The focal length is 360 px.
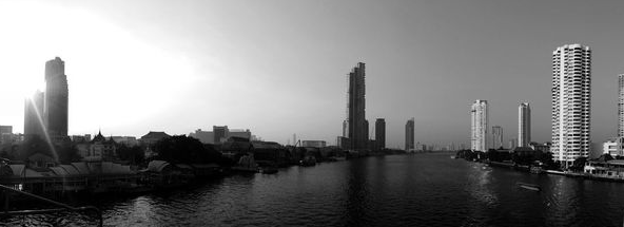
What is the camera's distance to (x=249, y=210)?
4598cm

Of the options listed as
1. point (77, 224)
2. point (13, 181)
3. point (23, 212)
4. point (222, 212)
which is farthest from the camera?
point (13, 181)

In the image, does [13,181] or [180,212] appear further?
[13,181]

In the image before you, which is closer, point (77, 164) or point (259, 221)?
point (259, 221)

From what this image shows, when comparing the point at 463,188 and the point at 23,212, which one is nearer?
the point at 23,212

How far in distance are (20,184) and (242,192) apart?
3145 cm

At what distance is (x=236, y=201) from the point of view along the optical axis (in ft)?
175

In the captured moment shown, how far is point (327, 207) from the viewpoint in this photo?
49.1 meters

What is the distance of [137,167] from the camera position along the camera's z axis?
81925 millimetres

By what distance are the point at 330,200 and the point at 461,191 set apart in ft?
86.8

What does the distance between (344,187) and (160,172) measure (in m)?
36.7

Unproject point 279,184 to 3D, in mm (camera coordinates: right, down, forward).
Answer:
(-6719, 15035, 76858)

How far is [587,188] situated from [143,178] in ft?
290

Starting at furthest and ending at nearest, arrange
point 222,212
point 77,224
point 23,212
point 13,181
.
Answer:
point 13,181
point 222,212
point 77,224
point 23,212

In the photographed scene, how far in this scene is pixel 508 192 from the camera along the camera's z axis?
211 ft

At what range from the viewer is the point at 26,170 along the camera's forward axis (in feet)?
182

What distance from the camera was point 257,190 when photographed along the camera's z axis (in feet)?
214

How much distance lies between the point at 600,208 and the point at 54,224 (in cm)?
6625

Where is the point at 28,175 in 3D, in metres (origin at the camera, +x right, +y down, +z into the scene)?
(-40.99, 9.09, 54.56)

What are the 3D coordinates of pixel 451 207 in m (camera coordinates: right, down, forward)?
(19.13, 12.88, 48.43)

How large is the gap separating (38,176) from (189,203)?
2323cm

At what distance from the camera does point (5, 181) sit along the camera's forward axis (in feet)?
169

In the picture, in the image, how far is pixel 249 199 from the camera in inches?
2179
